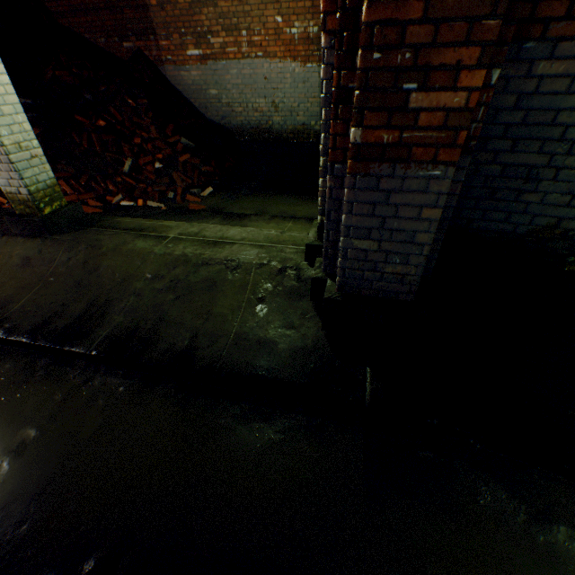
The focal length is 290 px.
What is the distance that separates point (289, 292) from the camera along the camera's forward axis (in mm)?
2979

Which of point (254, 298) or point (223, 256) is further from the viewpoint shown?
point (223, 256)

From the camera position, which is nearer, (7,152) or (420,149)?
(420,149)

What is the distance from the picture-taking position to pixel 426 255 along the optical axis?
2160mm

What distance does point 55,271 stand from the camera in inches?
137

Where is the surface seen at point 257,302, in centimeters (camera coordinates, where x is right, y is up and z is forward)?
(-31, -15, 296)

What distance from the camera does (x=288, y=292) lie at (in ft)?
9.78

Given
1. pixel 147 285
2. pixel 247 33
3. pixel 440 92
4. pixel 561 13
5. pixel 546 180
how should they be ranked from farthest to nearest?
1. pixel 247 33
2. pixel 147 285
3. pixel 546 180
4. pixel 561 13
5. pixel 440 92

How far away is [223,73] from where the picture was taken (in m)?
6.62

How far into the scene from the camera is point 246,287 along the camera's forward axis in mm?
3064

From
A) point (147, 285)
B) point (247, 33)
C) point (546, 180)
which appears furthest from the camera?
point (247, 33)

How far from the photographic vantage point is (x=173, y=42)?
646cm

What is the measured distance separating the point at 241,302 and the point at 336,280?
1.05 m

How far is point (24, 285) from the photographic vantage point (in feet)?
11.2

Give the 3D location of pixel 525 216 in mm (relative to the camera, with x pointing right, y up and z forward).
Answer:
(1987, 590, 2404)

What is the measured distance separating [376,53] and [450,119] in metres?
0.55

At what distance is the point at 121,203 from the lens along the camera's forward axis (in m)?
5.86

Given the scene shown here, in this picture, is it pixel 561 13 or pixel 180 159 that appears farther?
pixel 180 159

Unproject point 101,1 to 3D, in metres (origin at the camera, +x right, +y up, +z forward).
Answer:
(-4.02, 6.17, 6.20)

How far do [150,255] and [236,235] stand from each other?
3.44 feet

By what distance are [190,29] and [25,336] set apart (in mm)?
6977

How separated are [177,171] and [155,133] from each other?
3.29 ft

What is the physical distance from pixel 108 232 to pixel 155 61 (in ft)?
18.0
